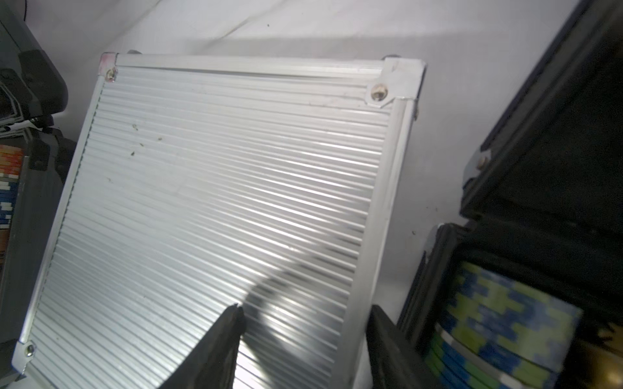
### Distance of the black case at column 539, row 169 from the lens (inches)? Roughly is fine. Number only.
3

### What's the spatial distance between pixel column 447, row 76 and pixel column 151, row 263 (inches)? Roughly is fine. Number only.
8

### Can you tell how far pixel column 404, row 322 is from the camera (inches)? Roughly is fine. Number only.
4

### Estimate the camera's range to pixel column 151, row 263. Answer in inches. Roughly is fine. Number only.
4

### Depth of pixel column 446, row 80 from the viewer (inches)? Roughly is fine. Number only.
5

